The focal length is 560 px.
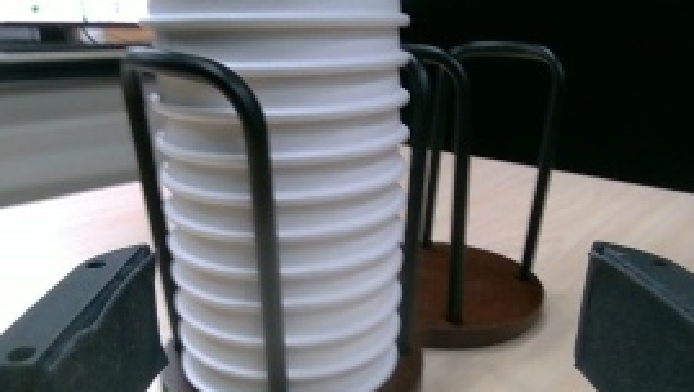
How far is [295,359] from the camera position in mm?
183

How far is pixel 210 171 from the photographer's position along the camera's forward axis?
0.548 feet

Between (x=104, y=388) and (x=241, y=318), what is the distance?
0.107 m

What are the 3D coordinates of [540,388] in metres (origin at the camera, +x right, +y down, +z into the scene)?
(0.079, 0.079, 0.227)

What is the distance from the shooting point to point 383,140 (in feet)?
0.583

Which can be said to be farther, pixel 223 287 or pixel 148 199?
pixel 148 199

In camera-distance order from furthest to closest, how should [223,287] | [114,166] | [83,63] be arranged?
[114,166] → [83,63] → [223,287]

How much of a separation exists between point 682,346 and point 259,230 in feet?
0.348

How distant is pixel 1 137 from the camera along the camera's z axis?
1.317 meters

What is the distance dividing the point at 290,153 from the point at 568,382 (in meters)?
0.155

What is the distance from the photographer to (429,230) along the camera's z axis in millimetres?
343

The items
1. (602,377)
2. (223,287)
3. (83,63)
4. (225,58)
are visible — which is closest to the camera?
(602,377)

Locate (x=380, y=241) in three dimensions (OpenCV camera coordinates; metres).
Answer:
(0.011, 0.015, 0.189)

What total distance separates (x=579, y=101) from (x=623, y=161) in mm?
111

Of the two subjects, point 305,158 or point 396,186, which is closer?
point 305,158

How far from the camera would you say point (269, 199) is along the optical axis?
15.2cm

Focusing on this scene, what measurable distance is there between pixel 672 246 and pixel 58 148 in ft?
4.637

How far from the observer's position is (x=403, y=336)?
22.7 centimetres

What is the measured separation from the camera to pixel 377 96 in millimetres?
173

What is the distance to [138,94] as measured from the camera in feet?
0.604

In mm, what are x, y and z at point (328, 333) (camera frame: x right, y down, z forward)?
(-6, 46, 183)

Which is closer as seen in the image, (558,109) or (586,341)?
(586,341)

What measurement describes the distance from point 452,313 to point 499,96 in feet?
2.492
